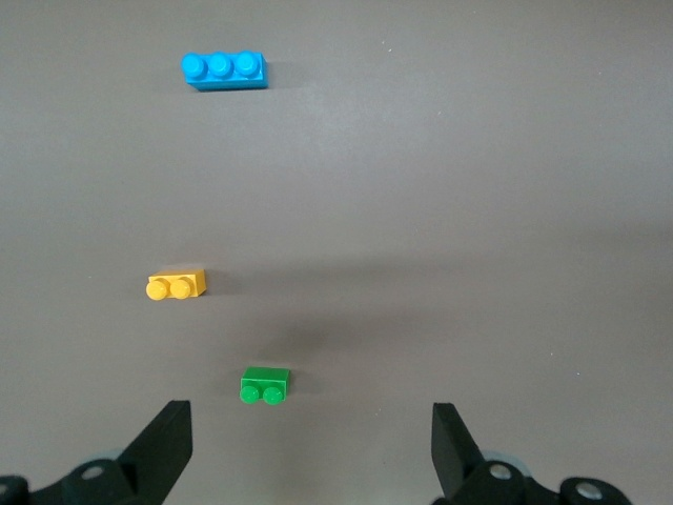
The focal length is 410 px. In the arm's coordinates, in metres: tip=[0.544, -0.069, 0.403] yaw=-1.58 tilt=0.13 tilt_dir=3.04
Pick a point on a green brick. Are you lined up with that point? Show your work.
Green brick: at (263, 384)
Where the gripper would land: (335, 239)
Offset right in the image ≈ -0.103 m
Offset up in the image ≈ -0.193 m
Image right, in the arm's axes = (cos(yaw), sin(yaw)) = (cos(-1.58), sin(-1.58)) = (-0.009, -1.000)
Image up, in the arm's axes = (-sin(yaw), cos(yaw)) = (1.000, -0.009)
Move = offset right × image right + offset up × image up = -0.103 × (-0.009, -1.000) + (-0.193) × (1.000, -0.009) = (-0.192, 0.105) m
Goal = tip + move = (0.544, -0.069) + (-0.192, 0.105) = (0.352, 0.036) m
Distance to move = √((-0.192)² + 0.105²) = 0.219 m
Lined up (within 0.02 m)? 0.219 ≥ 0.02, so no
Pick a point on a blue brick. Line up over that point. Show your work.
Blue brick: at (223, 72)
Where the gripper would land: (335, 239)
Offset right in the image ≈ -0.127 m
Offset up in the image ≈ 0.211 m
Image right, in the arm's axes = (cos(yaw), sin(yaw)) = (cos(-1.58), sin(-1.58)) = (-0.009, -1.000)
Image up, in the arm's axes = (-sin(yaw), cos(yaw)) = (1.000, -0.009)
Move = offset right × image right + offset up × image up = -0.127 × (-0.009, -1.000) + 0.211 × (1.000, -0.009) = (0.212, 0.125) m
Goal = tip + move = (0.544, -0.069) + (0.212, 0.125) = (0.756, 0.056) m
Distance to move = √(0.212² + 0.125²) = 0.246 m
Lined up to begin with (within 0.02 m)? 0.246 ≥ 0.02, so no
